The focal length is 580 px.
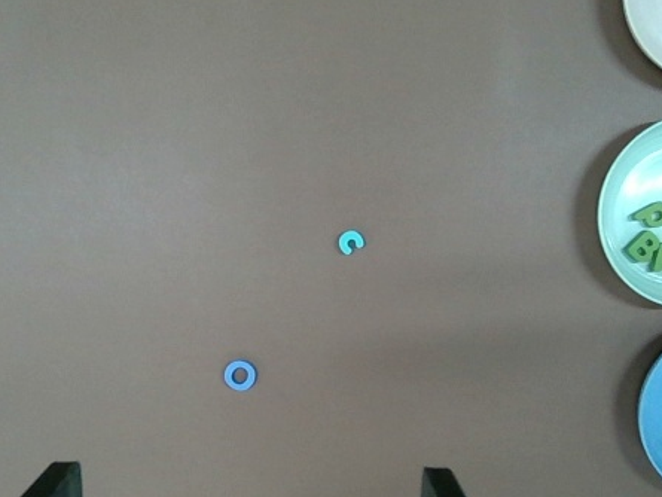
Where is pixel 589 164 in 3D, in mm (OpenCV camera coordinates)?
(269, -87, 626)

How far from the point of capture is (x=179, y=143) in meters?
0.596

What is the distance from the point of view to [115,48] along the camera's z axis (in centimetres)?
58.9

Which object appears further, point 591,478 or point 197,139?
point 591,478

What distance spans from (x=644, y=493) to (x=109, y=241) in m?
0.642

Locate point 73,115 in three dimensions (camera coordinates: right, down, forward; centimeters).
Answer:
(-26.9, -13.9, 58.7)

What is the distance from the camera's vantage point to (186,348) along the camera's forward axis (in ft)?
1.977

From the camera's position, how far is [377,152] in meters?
0.611

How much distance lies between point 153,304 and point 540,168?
431mm

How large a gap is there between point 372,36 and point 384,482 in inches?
18.63

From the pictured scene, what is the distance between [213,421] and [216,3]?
0.438m

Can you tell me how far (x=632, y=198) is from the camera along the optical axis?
0.625 meters

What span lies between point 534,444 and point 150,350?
0.427 metres

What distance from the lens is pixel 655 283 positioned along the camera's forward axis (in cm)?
62.5

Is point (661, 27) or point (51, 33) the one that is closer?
point (51, 33)

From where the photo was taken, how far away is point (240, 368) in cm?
60.6

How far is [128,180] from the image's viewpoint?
594 millimetres

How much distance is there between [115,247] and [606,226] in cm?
51.1

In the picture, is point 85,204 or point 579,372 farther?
point 579,372

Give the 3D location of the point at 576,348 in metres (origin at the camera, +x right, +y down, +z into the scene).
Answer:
(0.262, 0.108, 0.632)

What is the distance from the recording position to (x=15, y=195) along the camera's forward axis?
585 millimetres
